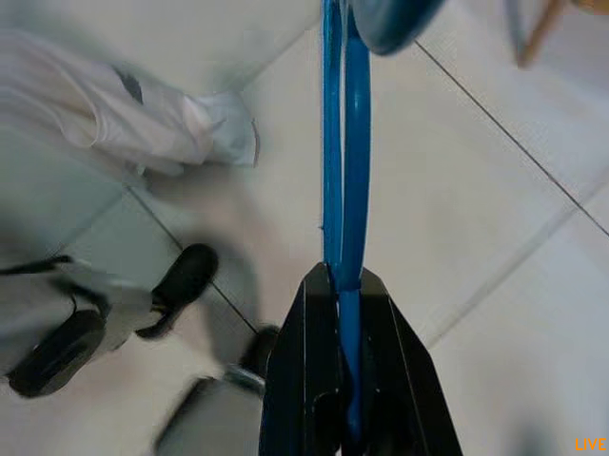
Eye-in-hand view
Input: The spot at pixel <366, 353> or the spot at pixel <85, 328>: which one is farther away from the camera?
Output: spot at pixel <85, 328>
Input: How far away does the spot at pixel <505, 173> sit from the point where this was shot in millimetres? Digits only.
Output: 690
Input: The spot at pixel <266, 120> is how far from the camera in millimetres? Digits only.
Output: 709
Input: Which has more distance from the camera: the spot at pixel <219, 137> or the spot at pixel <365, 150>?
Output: spot at pixel <219, 137>
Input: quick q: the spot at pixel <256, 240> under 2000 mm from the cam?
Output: Yep.
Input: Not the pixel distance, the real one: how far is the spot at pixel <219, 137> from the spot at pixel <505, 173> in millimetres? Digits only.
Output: 524
